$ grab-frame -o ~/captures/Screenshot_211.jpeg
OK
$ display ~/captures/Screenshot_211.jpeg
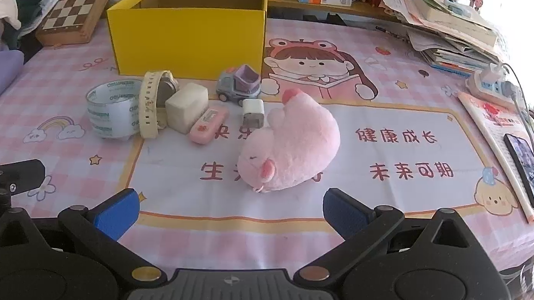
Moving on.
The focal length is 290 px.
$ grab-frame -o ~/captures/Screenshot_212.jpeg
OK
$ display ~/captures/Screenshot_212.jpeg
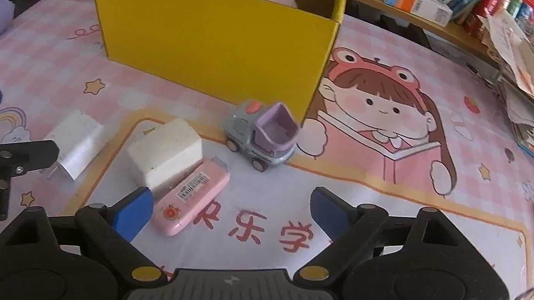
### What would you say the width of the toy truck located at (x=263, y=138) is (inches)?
Roughly 2.3 inches

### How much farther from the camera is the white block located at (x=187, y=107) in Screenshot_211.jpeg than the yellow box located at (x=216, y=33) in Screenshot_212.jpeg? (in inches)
4.0 inches

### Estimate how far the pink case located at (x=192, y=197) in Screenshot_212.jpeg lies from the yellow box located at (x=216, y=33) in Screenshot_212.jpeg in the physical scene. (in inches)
Roughly 5.2 inches

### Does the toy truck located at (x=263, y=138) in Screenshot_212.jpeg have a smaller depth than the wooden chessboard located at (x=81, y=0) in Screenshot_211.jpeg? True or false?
True

